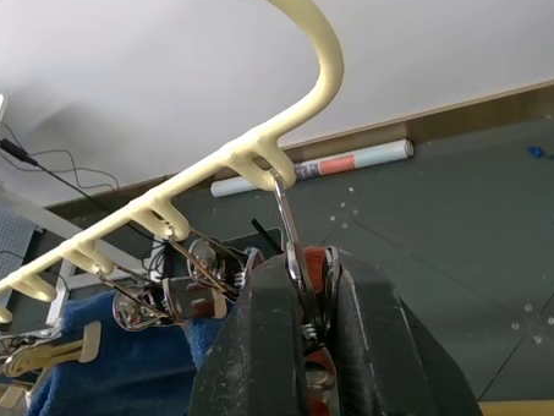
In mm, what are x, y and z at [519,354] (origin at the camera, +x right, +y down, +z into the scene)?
(474, 286, 933)

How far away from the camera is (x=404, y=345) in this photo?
6.8cm

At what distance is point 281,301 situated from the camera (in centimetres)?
7.6

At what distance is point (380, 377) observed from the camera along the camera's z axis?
0.063 meters

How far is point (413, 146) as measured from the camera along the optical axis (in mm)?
1273

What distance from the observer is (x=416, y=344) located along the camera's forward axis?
2.71 inches

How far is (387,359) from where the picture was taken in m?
0.066

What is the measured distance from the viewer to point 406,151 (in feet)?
4.075

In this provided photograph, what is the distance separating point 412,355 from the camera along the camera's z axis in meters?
0.067

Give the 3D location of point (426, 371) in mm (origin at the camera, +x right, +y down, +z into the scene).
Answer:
(20, 22, 65)

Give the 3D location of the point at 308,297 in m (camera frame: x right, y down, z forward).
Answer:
(0.006, 0.017, 0.092)

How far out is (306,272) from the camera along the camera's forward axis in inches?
3.72
